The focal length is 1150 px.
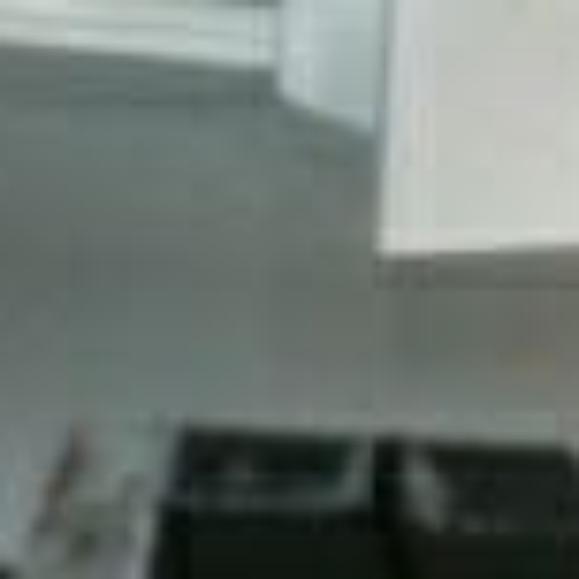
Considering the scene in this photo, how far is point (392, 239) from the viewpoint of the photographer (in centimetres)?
11.9

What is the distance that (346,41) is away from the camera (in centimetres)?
12.0

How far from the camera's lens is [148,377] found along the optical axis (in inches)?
6.07

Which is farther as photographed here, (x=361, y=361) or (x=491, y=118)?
(x=361, y=361)

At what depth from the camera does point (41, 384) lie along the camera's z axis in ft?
0.510

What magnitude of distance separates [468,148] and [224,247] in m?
0.042

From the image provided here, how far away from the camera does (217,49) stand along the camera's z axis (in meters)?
0.129

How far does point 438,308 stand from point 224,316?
0.091 ft

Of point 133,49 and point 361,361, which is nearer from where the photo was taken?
point 133,49

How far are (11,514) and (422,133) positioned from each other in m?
0.085

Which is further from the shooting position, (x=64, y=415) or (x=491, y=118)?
(x=64, y=415)

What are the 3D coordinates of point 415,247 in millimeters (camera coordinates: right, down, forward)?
(13, -4, 120)

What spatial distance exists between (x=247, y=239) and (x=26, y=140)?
0.029m

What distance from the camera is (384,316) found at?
0.150 metres

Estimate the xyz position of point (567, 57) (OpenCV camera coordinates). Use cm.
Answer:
(2.7, -2.2, 11.2)

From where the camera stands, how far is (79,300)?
0.151 meters

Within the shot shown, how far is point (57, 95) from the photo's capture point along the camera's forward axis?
0.142 meters

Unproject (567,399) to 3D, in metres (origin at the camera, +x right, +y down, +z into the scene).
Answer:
(0.037, 0.015, 0.153)

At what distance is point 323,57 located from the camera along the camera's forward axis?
12.4cm

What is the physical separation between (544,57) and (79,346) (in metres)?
0.073
